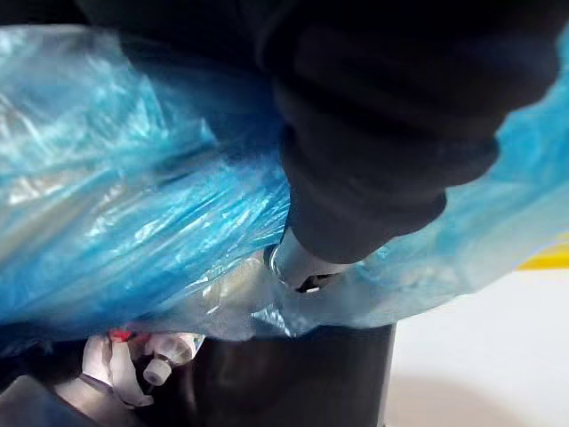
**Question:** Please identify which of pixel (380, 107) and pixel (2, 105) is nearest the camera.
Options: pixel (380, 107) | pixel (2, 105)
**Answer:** pixel (380, 107)

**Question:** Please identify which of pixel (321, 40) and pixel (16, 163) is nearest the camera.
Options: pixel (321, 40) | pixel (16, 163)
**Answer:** pixel (321, 40)

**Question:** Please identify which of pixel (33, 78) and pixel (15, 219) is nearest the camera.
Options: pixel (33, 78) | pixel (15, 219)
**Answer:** pixel (33, 78)

